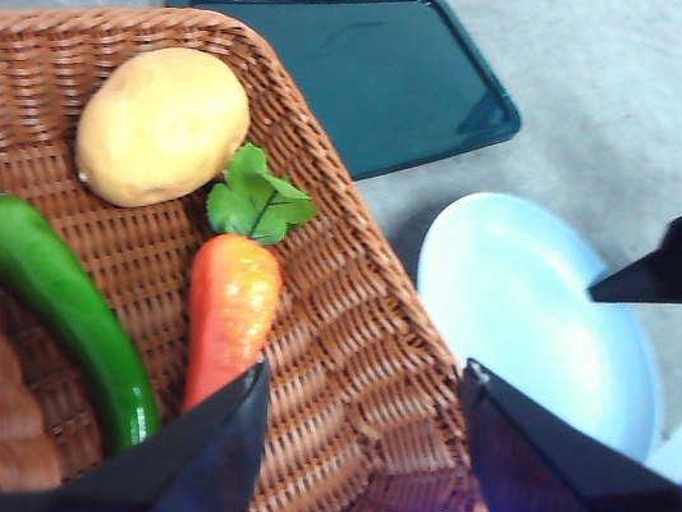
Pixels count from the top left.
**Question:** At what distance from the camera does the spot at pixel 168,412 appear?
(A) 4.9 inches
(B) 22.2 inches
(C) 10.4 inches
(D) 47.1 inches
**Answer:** (C) 10.4 inches

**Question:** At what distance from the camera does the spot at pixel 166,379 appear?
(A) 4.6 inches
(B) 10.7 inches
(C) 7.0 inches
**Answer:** (B) 10.7 inches

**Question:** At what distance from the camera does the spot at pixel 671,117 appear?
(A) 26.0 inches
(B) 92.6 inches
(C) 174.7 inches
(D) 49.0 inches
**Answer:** (A) 26.0 inches

